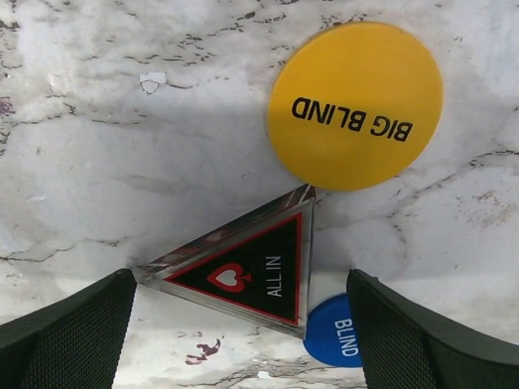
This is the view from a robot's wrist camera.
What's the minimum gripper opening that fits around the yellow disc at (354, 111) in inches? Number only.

1.9

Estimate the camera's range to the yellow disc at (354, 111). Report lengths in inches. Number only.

4.2

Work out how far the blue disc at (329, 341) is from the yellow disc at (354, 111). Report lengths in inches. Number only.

4.1

